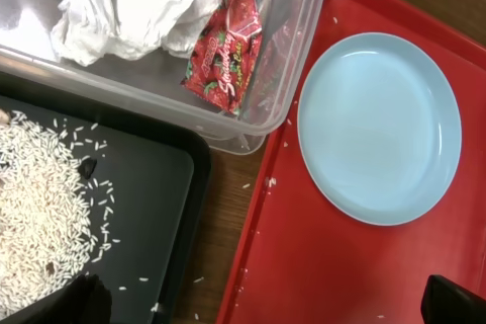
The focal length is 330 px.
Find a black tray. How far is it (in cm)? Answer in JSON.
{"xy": [157, 163], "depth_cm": 26.8}
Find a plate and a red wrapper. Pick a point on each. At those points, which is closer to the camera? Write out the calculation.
Plate: at (379, 126), depth ≈ 33.2 cm
Red wrapper: at (226, 49), depth ≈ 27.3 cm
Compare the depths: 27.3 < 33.2
Answer: red wrapper
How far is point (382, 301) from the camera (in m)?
0.327
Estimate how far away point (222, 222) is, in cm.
28.5
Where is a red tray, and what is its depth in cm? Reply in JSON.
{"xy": [329, 274], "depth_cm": 31.0}
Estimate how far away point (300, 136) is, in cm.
30.0
